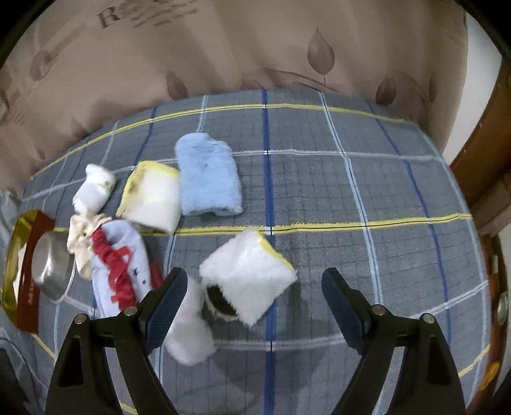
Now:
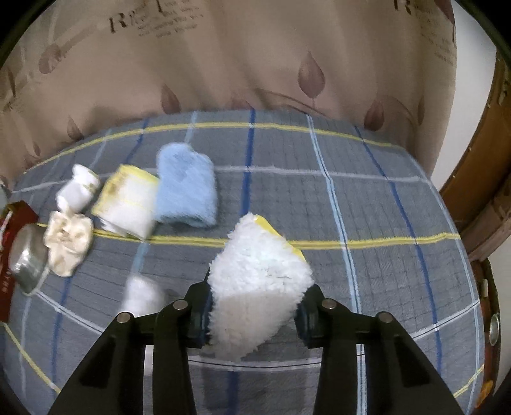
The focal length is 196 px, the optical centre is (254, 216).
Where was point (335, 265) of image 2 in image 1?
[356, 246]
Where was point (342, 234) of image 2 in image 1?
[362, 215]
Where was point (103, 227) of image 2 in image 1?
hidden
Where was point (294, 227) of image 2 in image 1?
[318, 210]
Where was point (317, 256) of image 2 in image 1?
[340, 238]
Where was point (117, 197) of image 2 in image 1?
[139, 194]
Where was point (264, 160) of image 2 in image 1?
[282, 142]
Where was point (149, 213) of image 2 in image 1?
[174, 207]
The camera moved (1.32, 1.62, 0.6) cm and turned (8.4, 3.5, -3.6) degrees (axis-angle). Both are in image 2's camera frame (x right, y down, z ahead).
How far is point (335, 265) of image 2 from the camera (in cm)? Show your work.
Same point in image 1: (356, 246)
Lens distortion: too large to triangulate
Depth: about 17.2 cm
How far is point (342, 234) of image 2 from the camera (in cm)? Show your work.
Same point in image 1: (362, 215)
Lens distortion: too large to triangulate
Depth: about 19.2 cm
